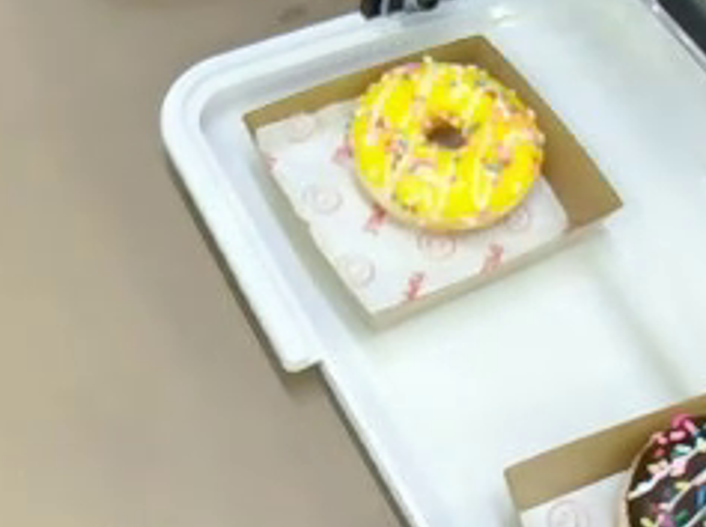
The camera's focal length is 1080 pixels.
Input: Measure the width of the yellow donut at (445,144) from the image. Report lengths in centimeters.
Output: ~9.6 cm
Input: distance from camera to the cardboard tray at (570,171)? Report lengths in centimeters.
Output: ~52.7 cm
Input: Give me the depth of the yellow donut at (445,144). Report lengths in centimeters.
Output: ~51.8 cm
